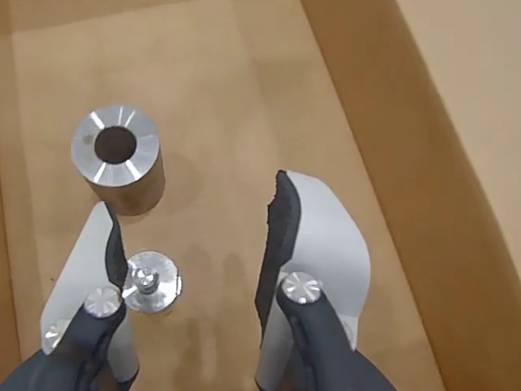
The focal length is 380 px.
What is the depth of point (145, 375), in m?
0.184
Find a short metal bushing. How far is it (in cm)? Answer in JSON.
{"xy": [117, 159], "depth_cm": 17.4}
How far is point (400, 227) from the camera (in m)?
0.196
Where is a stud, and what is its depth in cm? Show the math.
Position in the image: (150, 280)
Opposite edges: (148, 314), (159, 253)
Size in the image = √((159 − 148)² + (314 − 253)²) = 62 px
Actual size ≈ 3.0 cm
Depth = focal length × actual size ÷ size in the image = 380 × 3.0 ÷ 62 = 18.4 cm
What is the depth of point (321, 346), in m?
0.076
